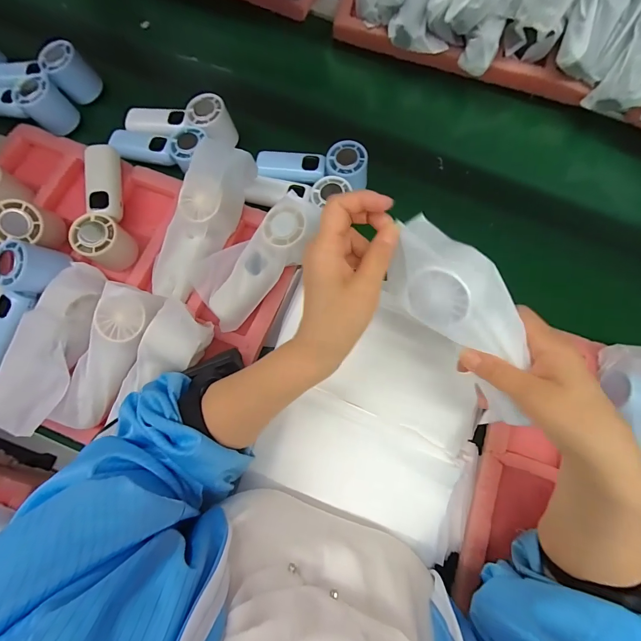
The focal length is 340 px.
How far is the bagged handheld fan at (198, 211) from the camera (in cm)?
40.8
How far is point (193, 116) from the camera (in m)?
0.452
